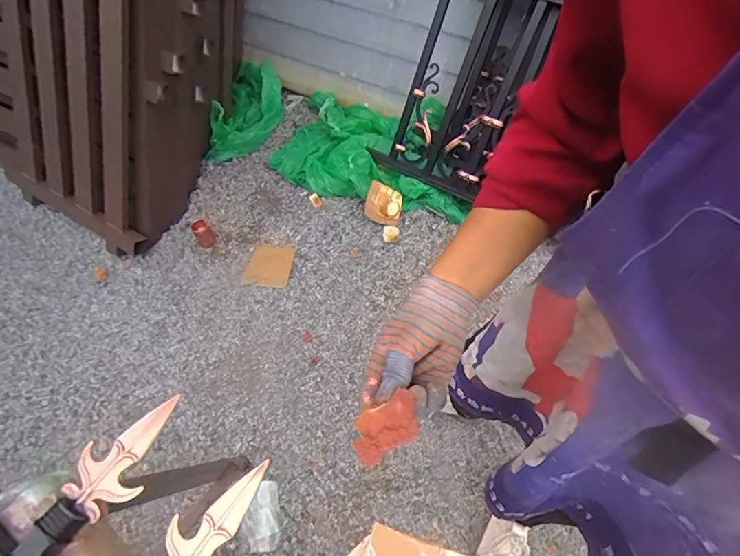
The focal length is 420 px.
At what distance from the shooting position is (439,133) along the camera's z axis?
1.439 meters

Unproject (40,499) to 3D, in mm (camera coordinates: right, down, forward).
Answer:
(-363, 244, 467)

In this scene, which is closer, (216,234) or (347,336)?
(347,336)

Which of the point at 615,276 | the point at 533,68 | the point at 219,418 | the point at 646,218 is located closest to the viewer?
the point at 646,218

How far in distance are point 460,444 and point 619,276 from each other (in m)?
0.946

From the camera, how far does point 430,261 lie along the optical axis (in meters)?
1.374

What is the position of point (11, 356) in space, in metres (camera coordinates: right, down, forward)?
(-0.996, 0.219, 1.177)

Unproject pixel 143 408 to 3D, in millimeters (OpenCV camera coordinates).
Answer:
(-602, 346, 1126)

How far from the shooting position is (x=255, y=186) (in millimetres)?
1548

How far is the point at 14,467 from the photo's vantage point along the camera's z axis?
1048mm

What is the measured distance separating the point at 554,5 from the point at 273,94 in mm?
1094

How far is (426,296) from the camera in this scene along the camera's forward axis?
1.319ft

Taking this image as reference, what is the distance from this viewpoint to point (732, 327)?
0.180 meters

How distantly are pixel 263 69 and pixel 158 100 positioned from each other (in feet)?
1.888

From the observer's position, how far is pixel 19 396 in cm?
112.3

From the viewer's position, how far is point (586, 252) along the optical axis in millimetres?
264

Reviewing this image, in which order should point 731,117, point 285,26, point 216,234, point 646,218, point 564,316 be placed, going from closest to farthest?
1. point 731,117
2. point 646,218
3. point 564,316
4. point 216,234
5. point 285,26

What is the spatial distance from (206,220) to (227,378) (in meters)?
0.554

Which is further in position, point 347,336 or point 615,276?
point 347,336

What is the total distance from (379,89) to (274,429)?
1315 mm

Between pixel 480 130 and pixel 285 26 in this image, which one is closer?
pixel 480 130

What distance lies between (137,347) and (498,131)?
4.128 ft

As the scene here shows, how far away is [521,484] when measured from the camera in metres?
0.477
